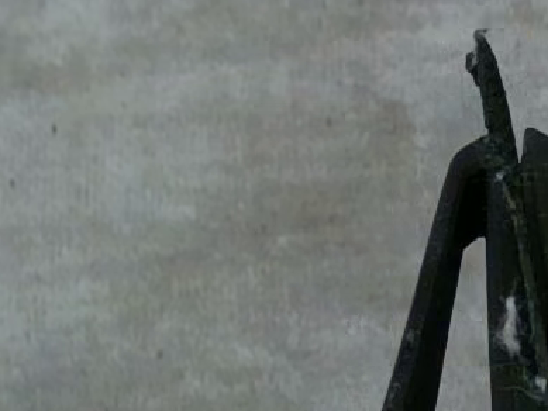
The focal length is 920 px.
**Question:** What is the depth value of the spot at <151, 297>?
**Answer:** The camera is 680 mm from the spot at <151, 297>.

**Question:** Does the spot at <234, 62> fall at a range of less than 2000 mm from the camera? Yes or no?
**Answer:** Yes.

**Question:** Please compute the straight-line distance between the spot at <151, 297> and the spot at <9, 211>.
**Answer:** Around 127 mm, point to point.

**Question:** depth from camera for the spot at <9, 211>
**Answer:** That's 715 mm.

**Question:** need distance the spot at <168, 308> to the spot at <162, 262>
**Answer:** I get 34 mm.

